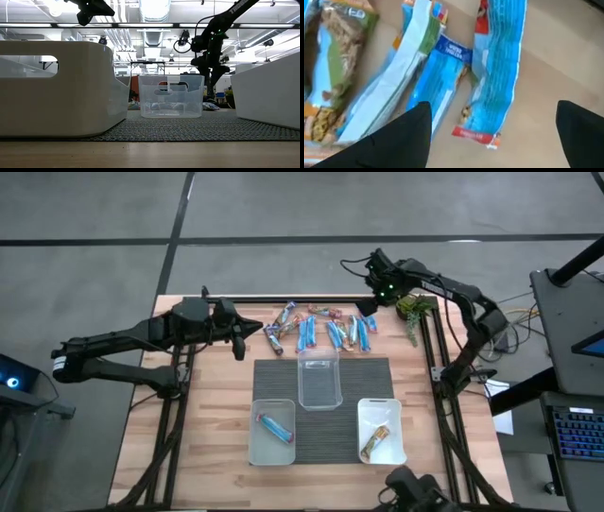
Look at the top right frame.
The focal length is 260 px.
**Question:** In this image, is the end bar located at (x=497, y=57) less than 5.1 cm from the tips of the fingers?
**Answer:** nope

